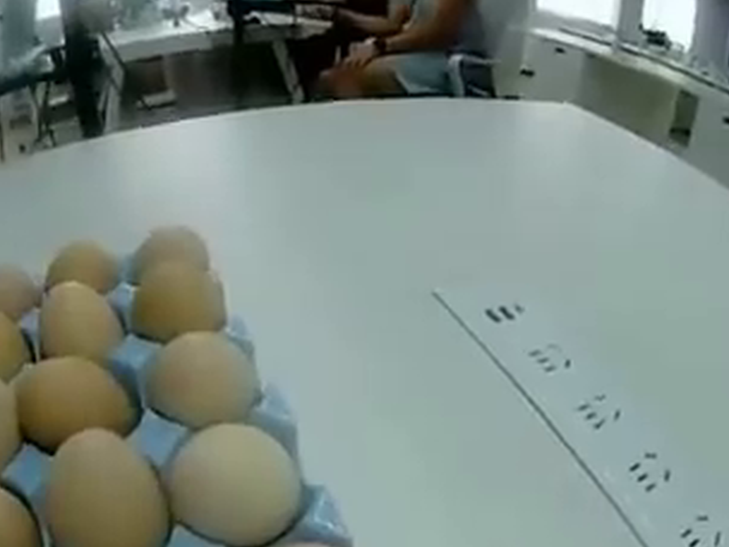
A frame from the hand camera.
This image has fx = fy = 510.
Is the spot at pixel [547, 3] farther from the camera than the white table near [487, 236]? Yes
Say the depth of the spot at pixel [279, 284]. 302mm
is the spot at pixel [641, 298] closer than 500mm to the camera Yes
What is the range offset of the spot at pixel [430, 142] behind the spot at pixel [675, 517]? 393mm
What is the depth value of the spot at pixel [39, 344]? 187mm
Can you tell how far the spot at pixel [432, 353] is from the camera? 258mm
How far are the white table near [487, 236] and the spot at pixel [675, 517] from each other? 246mm
